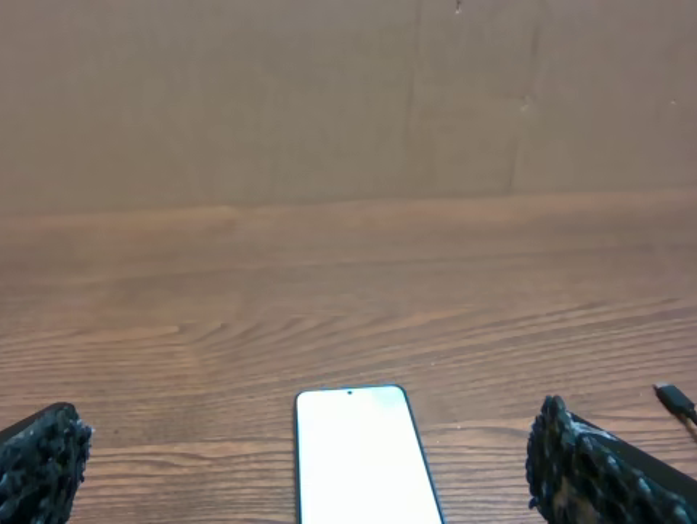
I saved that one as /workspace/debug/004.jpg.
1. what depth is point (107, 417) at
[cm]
30.8
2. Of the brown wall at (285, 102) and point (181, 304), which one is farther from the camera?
brown wall at (285, 102)
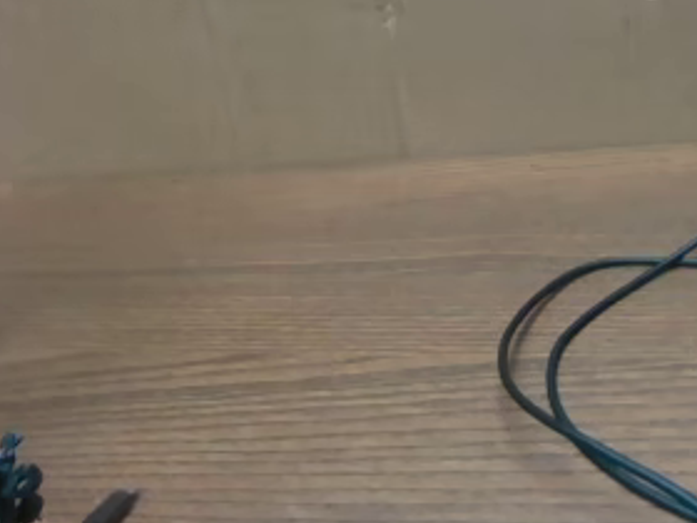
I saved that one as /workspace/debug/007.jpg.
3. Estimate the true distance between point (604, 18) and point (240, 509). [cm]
41.5
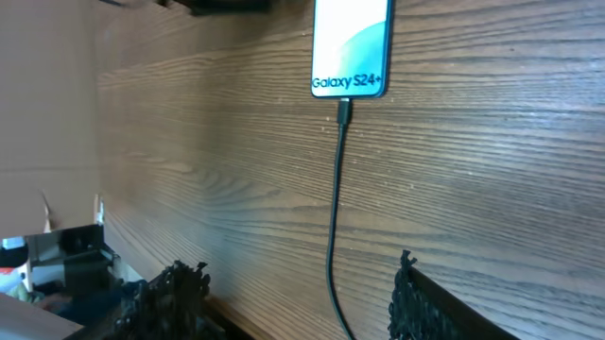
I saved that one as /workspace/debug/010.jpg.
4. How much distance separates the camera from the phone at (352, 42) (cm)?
25.8
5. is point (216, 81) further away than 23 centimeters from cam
Yes
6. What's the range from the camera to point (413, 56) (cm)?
23.1
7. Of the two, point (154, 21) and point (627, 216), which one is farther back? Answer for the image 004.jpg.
point (627, 216)
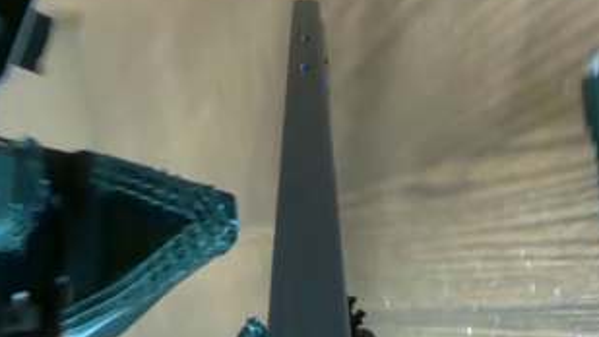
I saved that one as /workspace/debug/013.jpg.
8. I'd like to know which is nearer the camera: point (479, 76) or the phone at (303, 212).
phone at (303, 212)
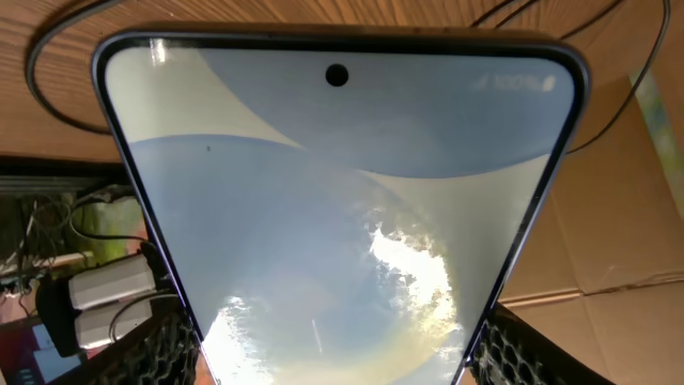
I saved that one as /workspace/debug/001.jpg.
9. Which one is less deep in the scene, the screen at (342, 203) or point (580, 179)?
screen at (342, 203)
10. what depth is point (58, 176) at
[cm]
36.6
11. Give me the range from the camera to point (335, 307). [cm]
8.5
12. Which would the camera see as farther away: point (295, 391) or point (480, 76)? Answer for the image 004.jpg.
point (480, 76)
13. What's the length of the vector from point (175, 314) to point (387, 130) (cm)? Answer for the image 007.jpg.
24.1
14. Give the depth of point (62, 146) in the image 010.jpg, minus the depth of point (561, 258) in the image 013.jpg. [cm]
45.5
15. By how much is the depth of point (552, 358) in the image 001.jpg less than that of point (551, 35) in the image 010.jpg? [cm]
11.5
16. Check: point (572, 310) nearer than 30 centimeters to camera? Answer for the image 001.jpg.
No
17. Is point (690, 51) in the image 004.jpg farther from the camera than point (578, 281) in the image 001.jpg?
No
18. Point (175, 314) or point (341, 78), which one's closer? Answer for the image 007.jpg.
point (175, 314)
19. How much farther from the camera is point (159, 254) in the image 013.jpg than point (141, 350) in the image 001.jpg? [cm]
13.6
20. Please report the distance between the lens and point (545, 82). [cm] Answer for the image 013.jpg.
25.0
